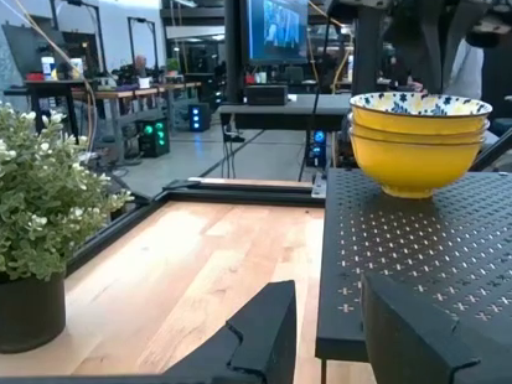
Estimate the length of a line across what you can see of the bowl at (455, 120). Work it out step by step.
Physical span ≈ 10.6 cm
Edge pixels: (352, 110), (486, 116)
Span in the image = √((486 - 352)² + (116 - 110)²) = 134 px
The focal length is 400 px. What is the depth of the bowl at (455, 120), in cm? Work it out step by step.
Distance from the camera = focal length · physical span / span in the image = 400 · 10.6 / 134 = 31.6 cm
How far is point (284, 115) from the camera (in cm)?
117.8
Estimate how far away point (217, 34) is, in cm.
425.9
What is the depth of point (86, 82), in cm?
327.5
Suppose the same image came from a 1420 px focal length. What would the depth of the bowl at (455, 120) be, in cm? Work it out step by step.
Distance from the camera = focal length · physical span / span in the image = 1420 · 10.6 / 134 = 112.3 cm
